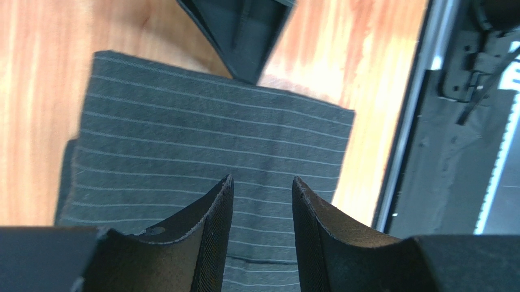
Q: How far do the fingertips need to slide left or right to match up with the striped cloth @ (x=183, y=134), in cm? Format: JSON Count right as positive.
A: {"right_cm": -6.4}
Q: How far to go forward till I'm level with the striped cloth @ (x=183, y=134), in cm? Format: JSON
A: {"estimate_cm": 6.3}
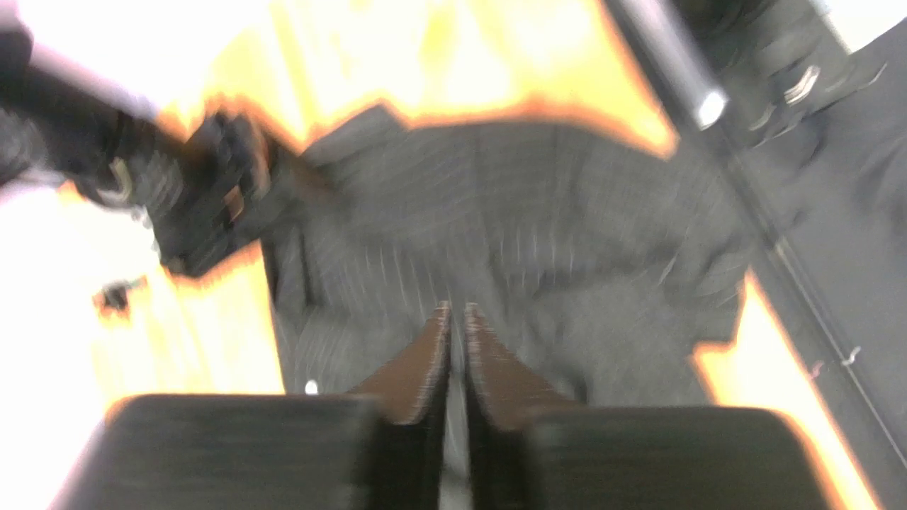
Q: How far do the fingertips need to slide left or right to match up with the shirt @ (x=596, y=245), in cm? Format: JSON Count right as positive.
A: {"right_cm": 9.3}
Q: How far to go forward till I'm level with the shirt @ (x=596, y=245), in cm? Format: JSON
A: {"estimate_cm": 12.9}
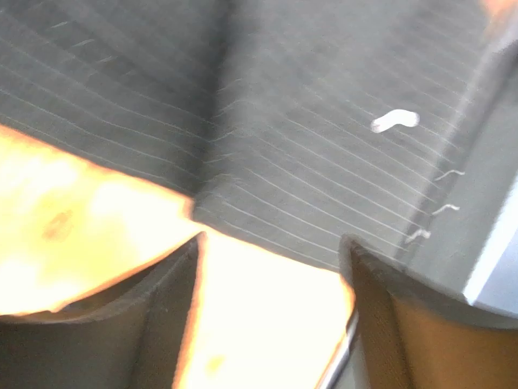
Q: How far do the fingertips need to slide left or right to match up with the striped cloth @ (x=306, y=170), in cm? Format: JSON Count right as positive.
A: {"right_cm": 2.6}
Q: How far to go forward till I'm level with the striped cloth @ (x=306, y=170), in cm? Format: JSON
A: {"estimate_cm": 12.6}
